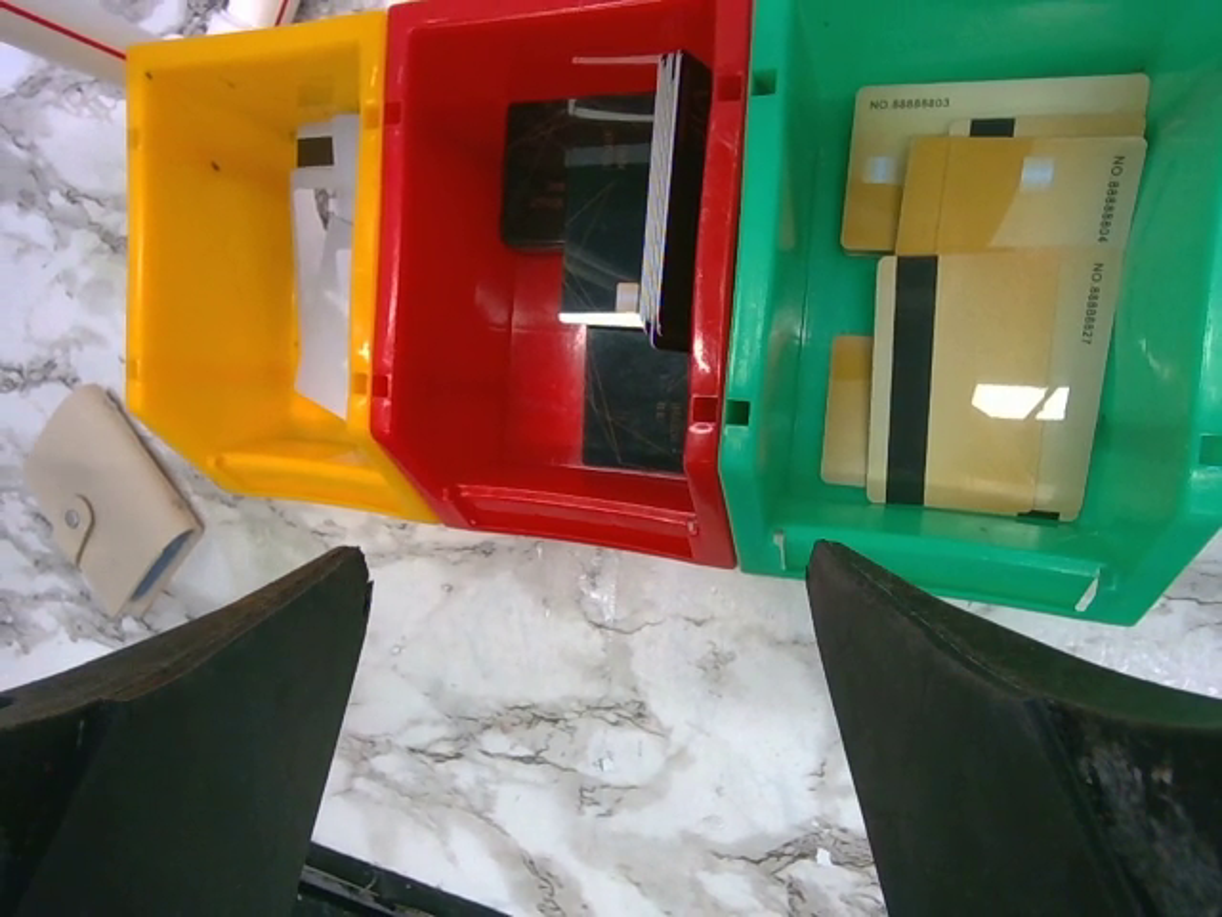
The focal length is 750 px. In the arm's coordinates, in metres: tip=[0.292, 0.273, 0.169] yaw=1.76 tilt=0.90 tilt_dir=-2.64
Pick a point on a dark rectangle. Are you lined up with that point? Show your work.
Dark rectangle: pixel (913, 272)
Going straight down, the gripper lands at: (706, 515)
Offset right in the image ≈ 0.061 m
Offset up in the image ≈ 0.079 m
Image right, in the arm's axes = (cos(yaw), sin(yaw)) = (cos(1.76), sin(1.76)) = (-0.188, 0.982)
Image up, in the arm's axes = (-sin(yaw), cos(yaw)) = (-0.982, -0.188)
Move = offset right × image right + offset up × image up = 0.061 × (-0.188, 0.982) + 0.079 × (-0.982, -0.188) = (-0.089, 0.045) m
Goal = tip + move = (0.292, 0.273) + (-0.089, 0.045) = (0.203, 0.318) m
Distance to move = √((-0.089)² + 0.045²) = 0.100 m
Lined up (within 0.02 m)? 0.100 ≥ 0.02, so no
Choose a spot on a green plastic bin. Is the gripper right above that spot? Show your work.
Green plastic bin: pixel (1100, 568)
Going straight down, the gripper lands at: (706, 515)
Offset right in the image ≈ 0.112 m
Offset up in the image ≈ -0.015 m
Image right, in the arm's axes = (cos(yaw), sin(yaw)) = (cos(1.76), sin(1.76)) = (-0.188, 0.982)
Image up, in the arm's axes = (-sin(yaw), cos(yaw)) = (-0.982, -0.188)
Move = offset right × image right + offset up × image up = 0.112 × (-0.188, 0.982) + (-0.015) × (-0.982, -0.188) = (-0.006, 0.113) m
Goal = tip + move = (0.292, 0.273) + (-0.006, 0.113) = (0.286, 0.386) m
Distance to move = √((-0.006)² + 0.113²) = 0.113 m
Lined up (within 0.02 m)? 0.113 ≥ 0.02, so no
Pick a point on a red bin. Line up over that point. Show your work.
Red bin: pixel (478, 383)
Going straight down, the gripper lands at: (706, 515)
Offset right in the image ≈ -0.102 m
Offset up in the image ≈ 0.047 m
Image right, in the arm's axes = (cos(yaw), sin(yaw)) = (cos(1.76), sin(1.76)) = (-0.188, 0.982)
Image up, in the arm's axes = (-sin(yaw), cos(yaw)) = (-0.982, -0.188)
Move = offset right × image right + offset up × image up = -0.102 × (-0.188, 0.982) + 0.047 × (-0.982, -0.188) = (-0.027, -0.109) m
Goal = tip + move = (0.292, 0.273) + (-0.027, -0.109) = (0.265, 0.164) m
Distance to move = √((-0.027)² + (-0.109)²) = 0.112 m
Lined up before moving (within 0.02 m)? 0.112 ≥ 0.02, so no
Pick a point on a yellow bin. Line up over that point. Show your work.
Yellow bin: pixel (218, 106)
Going straight down, the gripper lands at: (706, 515)
Offset right in the image ≈ -0.200 m
Offset up in the image ≈ 0.162 m
Image right, in the arm's axes = (cos(yaw), sin(yaw)) = (cos(1.76), sin(1.76)) = (-0.188, 0.982)
Image up, in the arm's axes = (-sin(yaw), cos(yaw)) = (-0.982, -0.188)
Move = offset right × image right + offset up × image up = -0.200 × (-0.188, 0.982) + 0.162 × (-0.982, -0.188) = (-0.121, -0.227) m
Goal = tip + move = (0.292, 0.273) + (-0.121, -0.227) = (0.171, 0.046) m
Distance to move = √((-0.121)² + (-0.227)²) = 0.257 m
Lined up before moving (within 0.02 m)? 0.257 ≥ 0.02, so no
